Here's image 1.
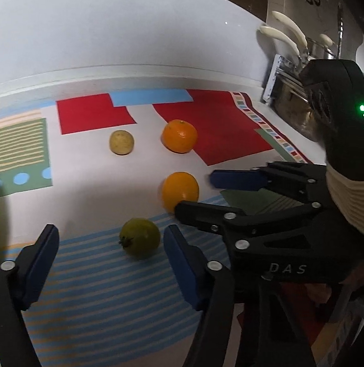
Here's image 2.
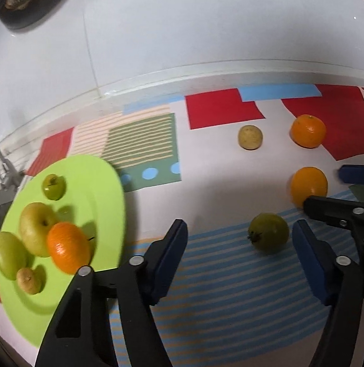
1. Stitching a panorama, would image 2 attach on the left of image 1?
Yes
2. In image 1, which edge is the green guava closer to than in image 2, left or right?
Left
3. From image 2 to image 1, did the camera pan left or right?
Right
